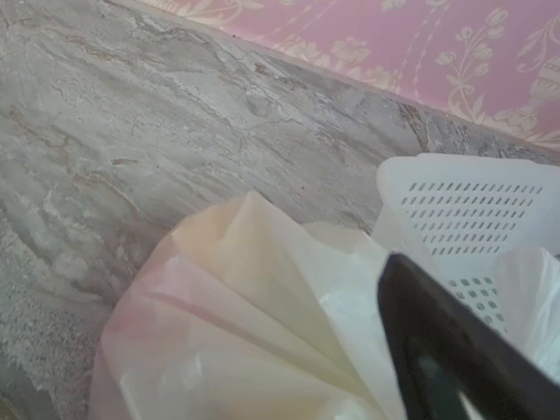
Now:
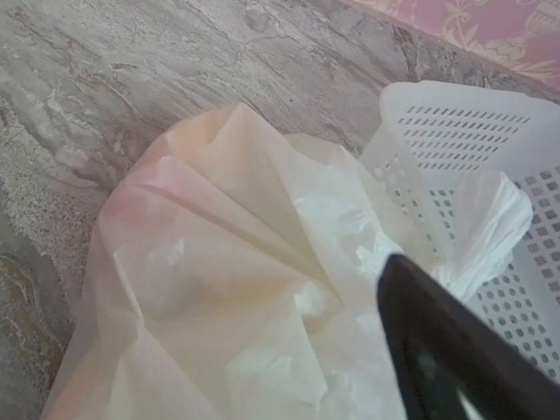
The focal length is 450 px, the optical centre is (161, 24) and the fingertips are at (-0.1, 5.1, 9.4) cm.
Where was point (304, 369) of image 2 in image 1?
out of view
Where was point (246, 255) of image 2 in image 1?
[272, 370]
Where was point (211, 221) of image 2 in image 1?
[229, 331]
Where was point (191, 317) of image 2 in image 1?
out of view
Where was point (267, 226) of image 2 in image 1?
[292, 332]
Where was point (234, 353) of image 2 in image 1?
out of view
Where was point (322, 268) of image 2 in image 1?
[360, 379]
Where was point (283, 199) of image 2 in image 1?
[308, 298]
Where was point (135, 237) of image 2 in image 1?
[144, 357]
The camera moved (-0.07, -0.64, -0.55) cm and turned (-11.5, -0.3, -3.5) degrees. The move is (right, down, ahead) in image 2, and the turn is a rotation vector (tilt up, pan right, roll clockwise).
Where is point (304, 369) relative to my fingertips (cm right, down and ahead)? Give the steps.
Same point in image 1: out of view, so can't triangulate
Depth ≈ 17.5 cm
Right of the camera ≈ 5.6 cm
Down from the camera ≈ 12.6 cm
Offset = (right, down, depth) - fingertips = (5.6, 12.6, 17.5) - (-0.1, 5.1, 9.4) = (5.7, 7.5, 8.1) cm
Is that point where the fingertips would close? no
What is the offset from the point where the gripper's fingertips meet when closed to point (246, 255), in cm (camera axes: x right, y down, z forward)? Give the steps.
Same point in image 1: (272, 370)
Lens distortion: small
Without the rotation = (272, 370) rotated by (11.5, 0.3, 3.5) degrees = (245, 250)
Shift in y = 250 - 255 = -5 px, too small to triangulate
Depth ≈ 22.8 cm
Right of the camera ≈ 4.3 cm
Down from the camera ≈ 11.0 cm
Offset = (right, down, depth) - fingertips = (4.3, 11.0, 22.8) - (-0.1, 5.1, 9.4) = (4.4, 5.9, 13.4) cm
Is that point where the fingertips would close? no
